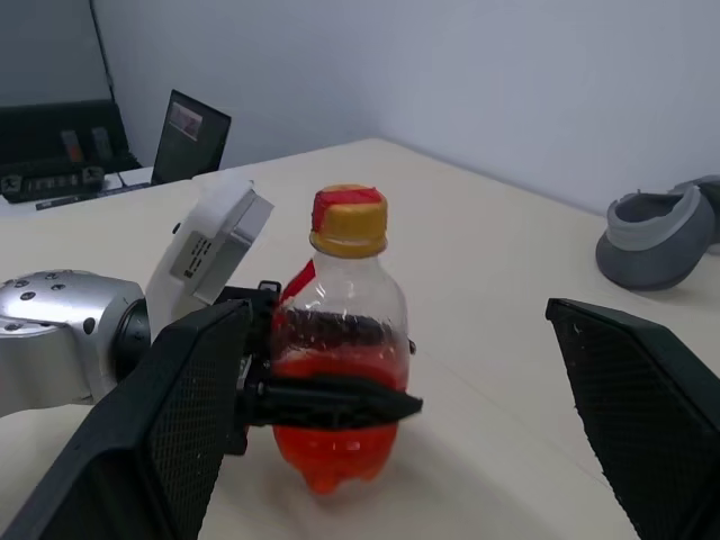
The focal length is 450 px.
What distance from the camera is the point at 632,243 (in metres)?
0.420

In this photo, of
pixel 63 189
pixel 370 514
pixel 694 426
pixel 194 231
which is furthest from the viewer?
pixel 63 189

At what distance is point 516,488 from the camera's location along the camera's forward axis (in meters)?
0.257

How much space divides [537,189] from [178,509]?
0.691 metres

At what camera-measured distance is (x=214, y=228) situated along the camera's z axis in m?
0.158

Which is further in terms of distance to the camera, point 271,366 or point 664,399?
point 271,366

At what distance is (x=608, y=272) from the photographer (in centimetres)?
44.8

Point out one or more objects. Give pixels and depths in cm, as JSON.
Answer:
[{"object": "red drink", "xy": [334, 442], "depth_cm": 19.8}, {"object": "yellowish cap", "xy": [348, 222], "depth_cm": 16.6}]

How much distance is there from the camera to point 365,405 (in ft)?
0.618

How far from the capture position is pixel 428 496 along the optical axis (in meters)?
0.251

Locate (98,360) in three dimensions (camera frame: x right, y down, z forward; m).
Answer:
(-0.113, 0.039, 0.194)

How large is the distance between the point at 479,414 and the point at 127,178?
96.2 cm

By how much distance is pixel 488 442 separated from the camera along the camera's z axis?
0.933 feet

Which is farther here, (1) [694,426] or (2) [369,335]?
(2) [369,335]

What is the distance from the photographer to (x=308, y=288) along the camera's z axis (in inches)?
7.18

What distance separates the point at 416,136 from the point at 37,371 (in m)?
0.728

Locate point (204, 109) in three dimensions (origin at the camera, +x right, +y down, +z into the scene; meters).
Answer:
(-0.292, -0.314, 0.853)

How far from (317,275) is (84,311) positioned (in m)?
0.106
